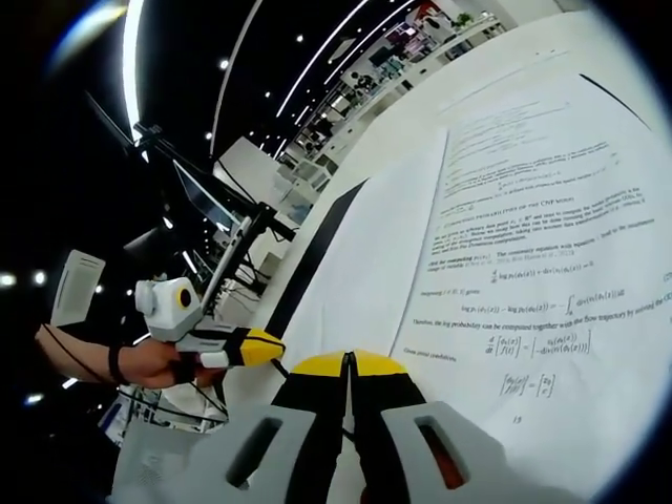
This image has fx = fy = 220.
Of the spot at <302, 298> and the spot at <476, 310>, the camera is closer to the spot at <476, 310>.
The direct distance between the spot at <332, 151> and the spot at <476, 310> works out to 293.4 cm.
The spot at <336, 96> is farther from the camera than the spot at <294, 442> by 448.6 cm.
